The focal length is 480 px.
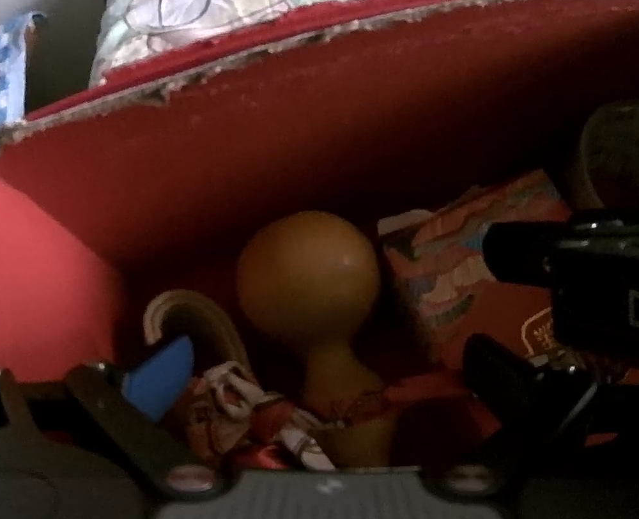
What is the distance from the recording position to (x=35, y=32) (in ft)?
1.27

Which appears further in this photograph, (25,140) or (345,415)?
(345,415)

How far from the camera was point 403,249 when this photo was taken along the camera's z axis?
0.18 metres

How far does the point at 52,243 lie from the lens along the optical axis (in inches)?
6.33

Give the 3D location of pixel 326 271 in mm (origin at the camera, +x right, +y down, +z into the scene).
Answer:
(3, 4, 177)

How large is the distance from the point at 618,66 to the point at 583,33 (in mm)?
39

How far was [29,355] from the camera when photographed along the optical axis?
128mm

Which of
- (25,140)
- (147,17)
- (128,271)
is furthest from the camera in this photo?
(147,17)

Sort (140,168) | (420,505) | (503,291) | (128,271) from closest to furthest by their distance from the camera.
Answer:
(420,505) → (140,168) → (503,291) → (128,271)

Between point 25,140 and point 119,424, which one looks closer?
point 119,424

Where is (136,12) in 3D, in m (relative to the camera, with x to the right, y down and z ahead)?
(-0.148, -0.193, 0.322)

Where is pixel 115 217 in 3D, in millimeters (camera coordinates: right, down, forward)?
(-81, -16, 177)

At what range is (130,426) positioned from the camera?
75 millimetres

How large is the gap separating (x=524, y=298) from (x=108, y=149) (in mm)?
157

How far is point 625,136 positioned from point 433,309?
145 millimetres

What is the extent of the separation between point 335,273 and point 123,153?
8.7 centimetres

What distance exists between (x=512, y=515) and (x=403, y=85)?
0.13m

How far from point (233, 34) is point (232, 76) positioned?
0.01m

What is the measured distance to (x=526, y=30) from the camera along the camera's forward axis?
13.3 centimetres

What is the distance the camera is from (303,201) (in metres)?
0.20

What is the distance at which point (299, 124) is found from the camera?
153 mm

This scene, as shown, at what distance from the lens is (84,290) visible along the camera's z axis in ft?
0.59

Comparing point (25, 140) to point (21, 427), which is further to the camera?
point (25, 140)
